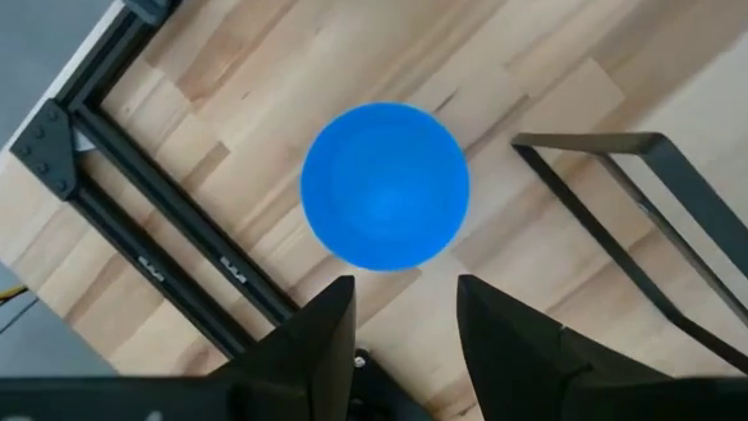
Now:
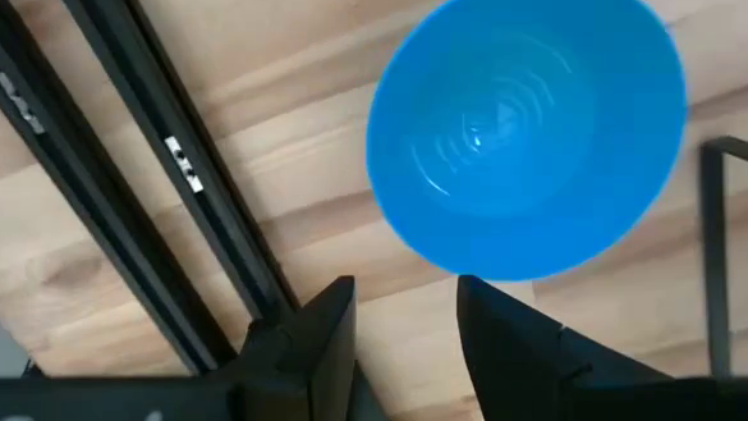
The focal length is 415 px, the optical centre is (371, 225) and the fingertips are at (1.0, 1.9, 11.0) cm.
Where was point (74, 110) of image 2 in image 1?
[174, 263]
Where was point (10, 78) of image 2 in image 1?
[144, 257]
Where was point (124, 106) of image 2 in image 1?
[198, 251]
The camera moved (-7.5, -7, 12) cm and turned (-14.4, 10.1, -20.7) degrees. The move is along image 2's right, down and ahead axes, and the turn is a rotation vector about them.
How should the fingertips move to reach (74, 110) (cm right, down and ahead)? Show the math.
Same point in image 1: (174, 263)
Lens distortion: small
With the camera's turn undone = (174, 263) rotated by (14.4, -10.1, 20.7) degrees = (87, 61)
Shift in y = 61 - 110 = -49 px
Pixels from centre = 61 - 225 = -164 px
Depth = (focal length * move down - pixels from centre * move ahead) / shift = (415 * (-7) - (-164) * 12) / (-49) = (-2905 - (-1968)) / (-49) = -937 / (-49) = 19.1 cm
Right of the camera: about -13.9 cm
Down from the camera: about -5.3 cm
Offset = (right, down, depth) - fingertips = (-13.9, -5.3, 19.1) - (1.0, 1.9, 11.0) = (-14.9, -7.2, 8.1) cm
Between the fingers? no
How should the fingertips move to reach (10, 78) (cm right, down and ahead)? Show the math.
Same point in image 1: (144, 257)
Lens distortion: small
With the camera's turn undone = (144, 257) rotated by (14.4, -10.1, 20.7) degrees = (51, 39)
Shift in x = 51 - 10 = 41 px
Pixels from centre = 51 - 371 = -320 px
Depth = (focal length * move right - pixels from centre * move ahead) / shift = (415 * (-7.5) - (-320) * 12) / 41 = (-3112.5 - (-3840)) / 41 = 727.5 / 41 = 17.7 cm
Right of the camera: about -15.6 cm
Down from the camera: about -6.4 cm
Offset = (right, down, depth) - fingertips = (-15.6, -6.4, 17.7) - (1.0, 1.9, 11.0) = (-16.6, -8.3, 6.7) cm
Between the fingers? no
